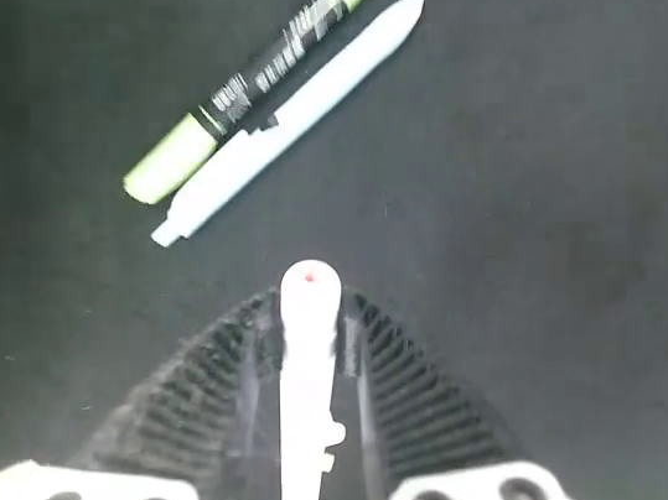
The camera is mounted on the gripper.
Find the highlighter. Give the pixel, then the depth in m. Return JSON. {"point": [259, 67], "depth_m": 0.219}
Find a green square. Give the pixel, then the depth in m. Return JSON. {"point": null, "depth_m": null}
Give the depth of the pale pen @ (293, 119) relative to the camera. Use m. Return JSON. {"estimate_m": 0.226}
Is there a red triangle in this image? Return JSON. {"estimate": false}
